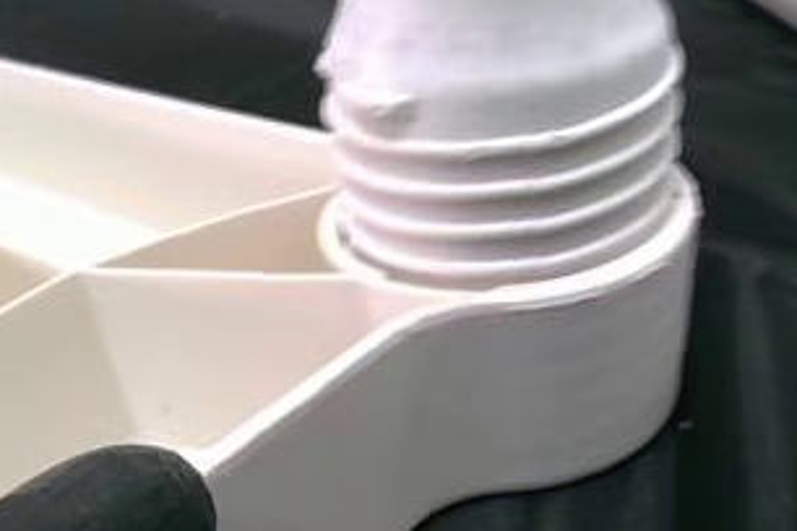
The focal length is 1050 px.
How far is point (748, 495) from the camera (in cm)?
16.2
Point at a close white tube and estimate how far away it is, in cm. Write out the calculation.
Location: (501, 55)
Edges: (332, 27), (670, 27)
Apparent span = 670 - 332 = 338 px
Actual span ≈ 4.5 cm
Depth = focal length · actual span / apparent span = 1050 · 4.5 / 338 = 14.0 cm
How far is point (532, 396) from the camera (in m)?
0.15
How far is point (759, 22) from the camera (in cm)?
32.0
